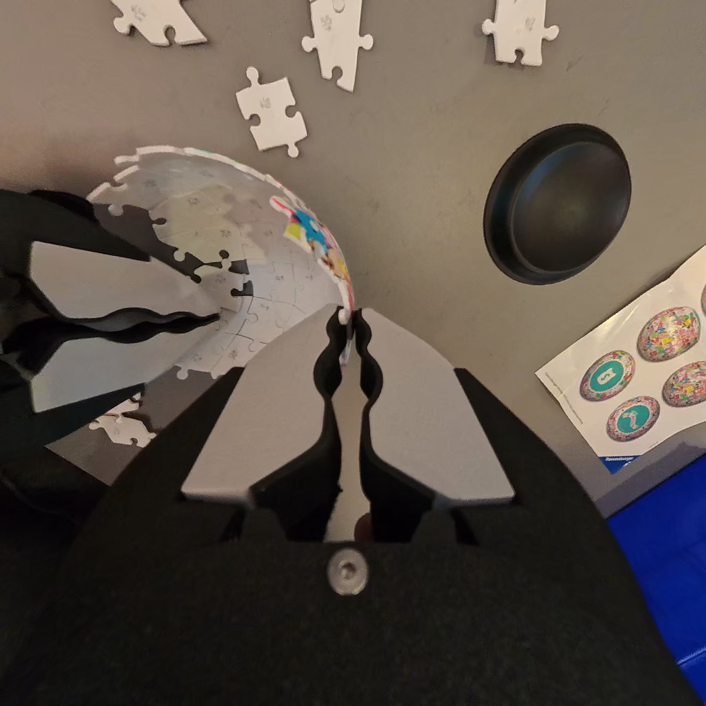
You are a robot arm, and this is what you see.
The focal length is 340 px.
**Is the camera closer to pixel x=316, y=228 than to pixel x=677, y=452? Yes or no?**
yes

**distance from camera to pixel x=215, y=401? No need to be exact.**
8 cm

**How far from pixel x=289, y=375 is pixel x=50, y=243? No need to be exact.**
10 cm

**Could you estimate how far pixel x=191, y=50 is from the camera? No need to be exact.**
15 cm

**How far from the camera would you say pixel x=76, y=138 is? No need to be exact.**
16 cm

